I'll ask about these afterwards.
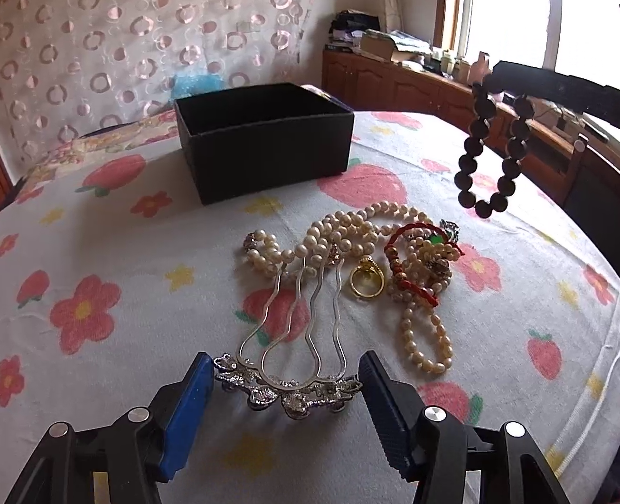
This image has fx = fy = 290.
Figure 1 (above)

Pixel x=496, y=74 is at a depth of 11.2 centimetres.
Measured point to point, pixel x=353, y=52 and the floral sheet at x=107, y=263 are 215.2 centimetres apart.
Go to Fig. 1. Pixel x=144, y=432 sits 5.8 centimetres from the camera.
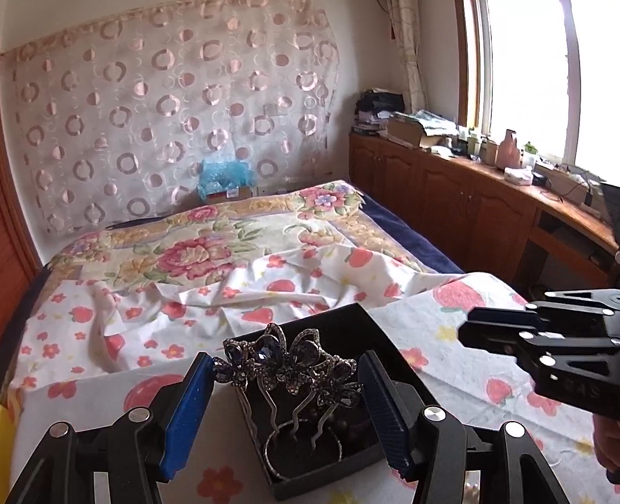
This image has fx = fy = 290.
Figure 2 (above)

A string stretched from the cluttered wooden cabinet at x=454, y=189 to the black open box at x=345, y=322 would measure 142.4 centimetres.
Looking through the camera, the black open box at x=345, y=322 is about 26.3 centimetres away.
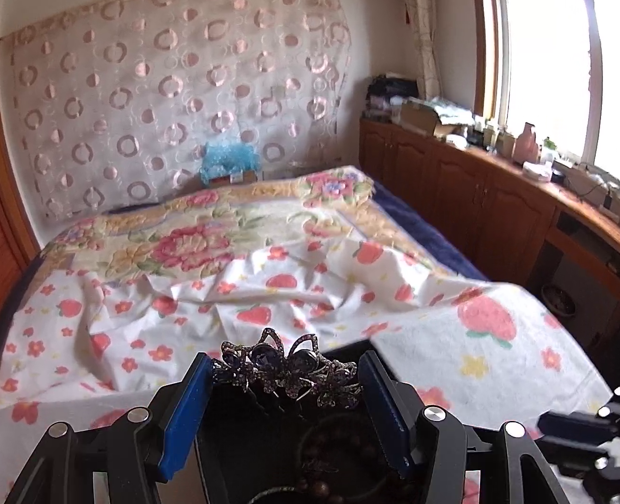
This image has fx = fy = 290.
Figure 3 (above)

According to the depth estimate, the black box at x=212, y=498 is 10.4 centimetres from the camera.
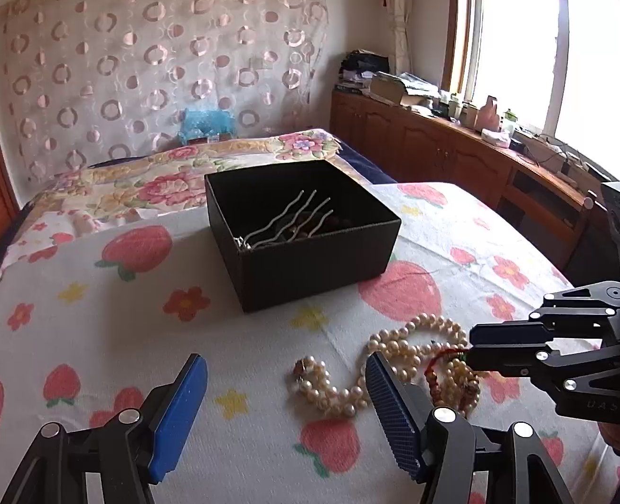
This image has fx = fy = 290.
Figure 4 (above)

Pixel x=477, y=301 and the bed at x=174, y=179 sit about 109.4 centimetres from each other.
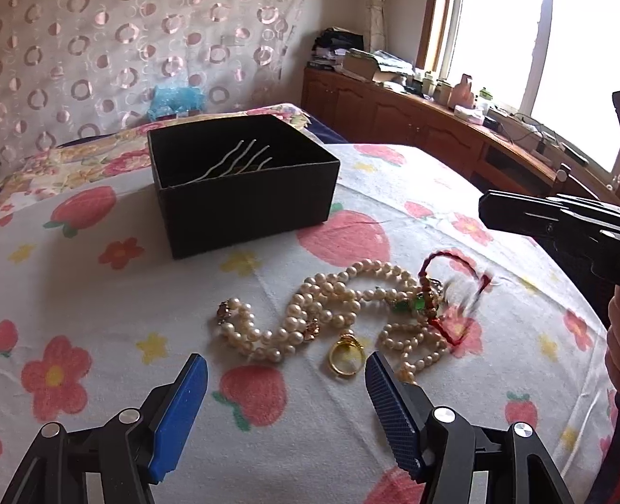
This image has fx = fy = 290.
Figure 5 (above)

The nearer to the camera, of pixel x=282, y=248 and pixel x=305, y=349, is pixel x=305, y=349.
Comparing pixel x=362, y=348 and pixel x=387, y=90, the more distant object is pixel x=387, y=90.
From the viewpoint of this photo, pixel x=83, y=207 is 22.0 centimetres away.
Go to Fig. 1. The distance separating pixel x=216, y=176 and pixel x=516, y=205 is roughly 29.9 centimetres.
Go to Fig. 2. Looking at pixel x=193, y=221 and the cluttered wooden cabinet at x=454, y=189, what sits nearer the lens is pixel x=193, y=221.
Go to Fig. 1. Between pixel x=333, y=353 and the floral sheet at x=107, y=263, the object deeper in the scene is the floral sheet at x=107, y=263.
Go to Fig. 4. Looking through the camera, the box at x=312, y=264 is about 20.2 centimetres away.
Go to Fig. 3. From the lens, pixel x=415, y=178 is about 168.8 centimetres away.
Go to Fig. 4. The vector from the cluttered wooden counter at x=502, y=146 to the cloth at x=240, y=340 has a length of 151.8 centimetres.
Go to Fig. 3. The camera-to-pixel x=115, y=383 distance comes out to 42.5 centimetres.
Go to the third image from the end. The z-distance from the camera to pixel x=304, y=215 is 109.0 centimetres.
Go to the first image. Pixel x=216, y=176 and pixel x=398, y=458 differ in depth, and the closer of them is pixel x=398, y=458.
